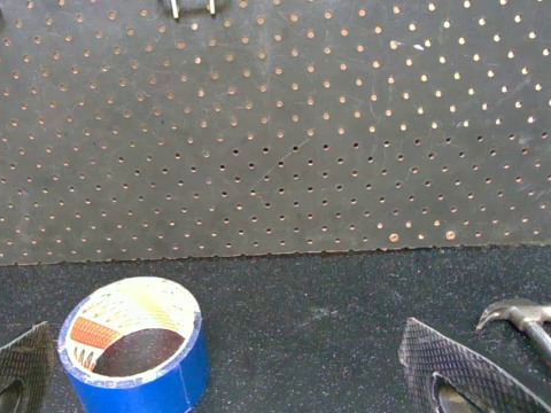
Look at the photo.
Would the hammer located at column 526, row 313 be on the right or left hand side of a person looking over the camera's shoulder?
right

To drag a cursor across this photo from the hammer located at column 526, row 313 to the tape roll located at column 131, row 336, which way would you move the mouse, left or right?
left

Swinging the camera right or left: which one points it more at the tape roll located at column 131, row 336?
left

